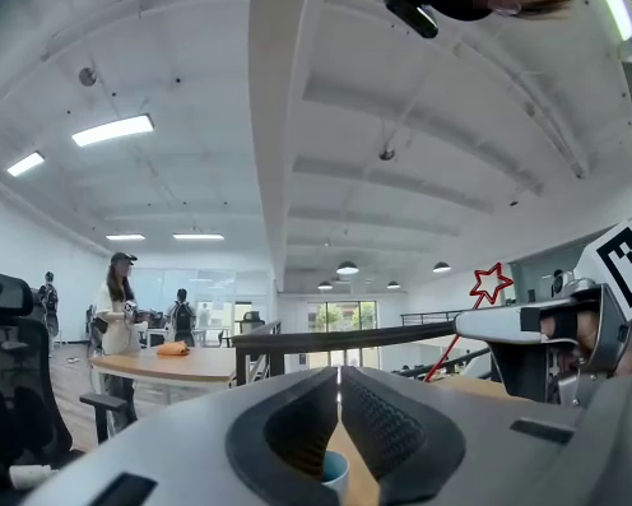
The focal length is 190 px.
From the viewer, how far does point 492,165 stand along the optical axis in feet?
8.746

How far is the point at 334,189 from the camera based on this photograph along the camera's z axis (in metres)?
4.273

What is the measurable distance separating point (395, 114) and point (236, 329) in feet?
19.671

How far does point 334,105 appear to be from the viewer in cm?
218.3

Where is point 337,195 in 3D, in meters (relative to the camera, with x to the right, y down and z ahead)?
(0.483, -1.375, 4.508)

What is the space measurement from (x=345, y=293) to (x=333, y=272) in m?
1.060

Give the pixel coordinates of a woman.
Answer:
(119, 312)

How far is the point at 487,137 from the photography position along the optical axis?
2.310 m

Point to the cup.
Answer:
(334, 468)

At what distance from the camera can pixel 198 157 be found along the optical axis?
319.9 cm

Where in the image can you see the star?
(489, 282)

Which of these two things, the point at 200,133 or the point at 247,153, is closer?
the point at 200,133

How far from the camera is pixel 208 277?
5323 mm

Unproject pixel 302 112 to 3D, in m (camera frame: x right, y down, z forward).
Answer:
(-0.236, -2.042, 2.516)

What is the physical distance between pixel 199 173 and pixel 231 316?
3735 mm

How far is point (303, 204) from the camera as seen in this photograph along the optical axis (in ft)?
15.960

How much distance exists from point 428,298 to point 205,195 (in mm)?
8091

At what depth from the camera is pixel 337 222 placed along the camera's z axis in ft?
17.675

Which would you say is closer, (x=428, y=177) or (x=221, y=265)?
(x=428, y=177)

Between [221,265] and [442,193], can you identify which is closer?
[442,193]
